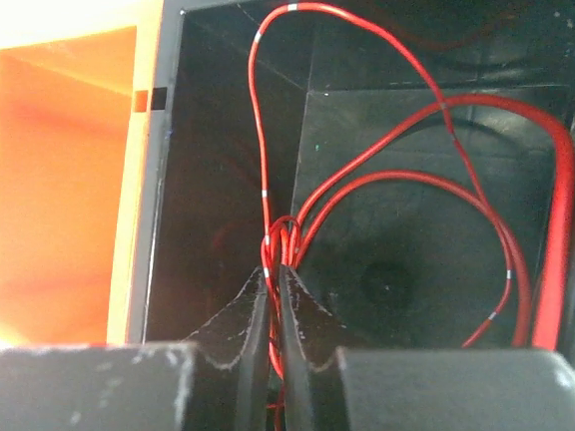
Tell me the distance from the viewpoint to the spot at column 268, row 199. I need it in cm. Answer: about 16.9 cm
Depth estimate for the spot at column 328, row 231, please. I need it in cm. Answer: about 17.3 cm
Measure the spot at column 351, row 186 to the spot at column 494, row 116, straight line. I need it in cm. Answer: about 5.9 cm
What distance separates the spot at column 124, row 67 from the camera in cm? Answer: about 18.2 cm
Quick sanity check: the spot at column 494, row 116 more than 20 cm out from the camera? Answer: nope
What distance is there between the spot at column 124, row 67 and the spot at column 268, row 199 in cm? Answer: about 9.4 cm
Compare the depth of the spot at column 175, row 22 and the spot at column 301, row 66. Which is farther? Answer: the spot at column 301, row 66
